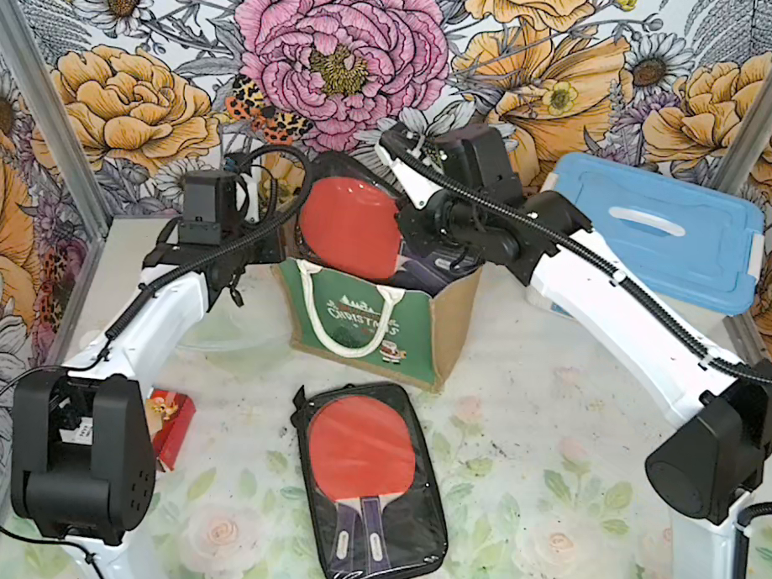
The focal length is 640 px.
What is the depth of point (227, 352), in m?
1.043
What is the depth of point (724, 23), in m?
0.981
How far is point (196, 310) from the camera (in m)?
0.651
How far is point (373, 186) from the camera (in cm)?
82.5
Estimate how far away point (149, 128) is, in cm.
112.9
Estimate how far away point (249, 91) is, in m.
1.075
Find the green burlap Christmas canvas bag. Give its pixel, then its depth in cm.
(393, 331), 94.0 cm
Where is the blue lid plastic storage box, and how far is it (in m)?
(705, 249), 0.950 m
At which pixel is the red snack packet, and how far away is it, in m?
(170, 414), 0.928 m
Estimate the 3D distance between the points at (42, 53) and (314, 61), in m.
0.429
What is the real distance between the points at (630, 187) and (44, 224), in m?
0.982
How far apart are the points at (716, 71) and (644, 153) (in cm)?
18.0
